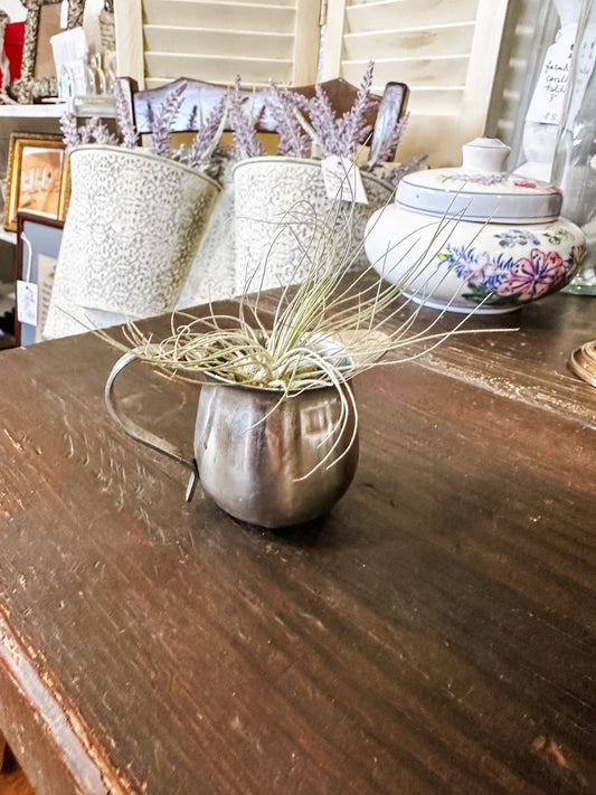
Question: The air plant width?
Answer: 0.146 m

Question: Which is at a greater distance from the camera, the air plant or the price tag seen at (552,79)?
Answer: the price tag

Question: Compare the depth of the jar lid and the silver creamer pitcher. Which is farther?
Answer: the jar lid

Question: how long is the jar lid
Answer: 0.102 m

